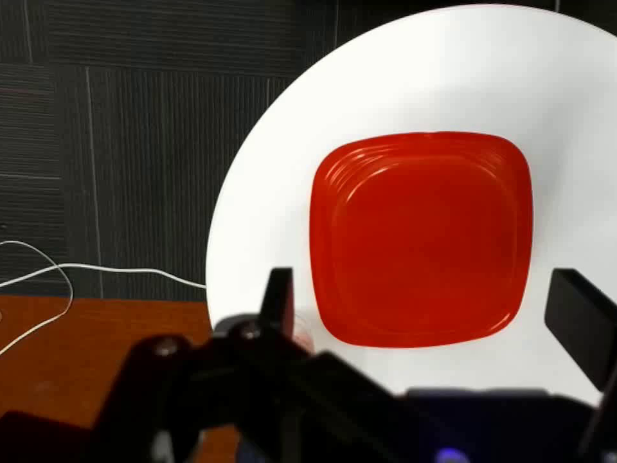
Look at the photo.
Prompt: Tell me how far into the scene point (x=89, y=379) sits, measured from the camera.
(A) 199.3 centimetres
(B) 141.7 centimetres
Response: B

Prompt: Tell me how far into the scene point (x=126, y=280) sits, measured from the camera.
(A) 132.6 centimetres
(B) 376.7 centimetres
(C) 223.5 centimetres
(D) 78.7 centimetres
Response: A

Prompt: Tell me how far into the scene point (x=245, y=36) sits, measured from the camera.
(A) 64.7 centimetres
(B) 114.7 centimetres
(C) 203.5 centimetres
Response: B

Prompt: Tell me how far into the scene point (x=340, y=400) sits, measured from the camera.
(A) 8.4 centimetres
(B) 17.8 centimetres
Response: A

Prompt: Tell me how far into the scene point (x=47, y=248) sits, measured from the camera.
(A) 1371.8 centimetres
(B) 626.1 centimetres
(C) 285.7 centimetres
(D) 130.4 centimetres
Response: D

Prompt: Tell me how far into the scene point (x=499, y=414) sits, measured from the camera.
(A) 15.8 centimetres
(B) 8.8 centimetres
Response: B

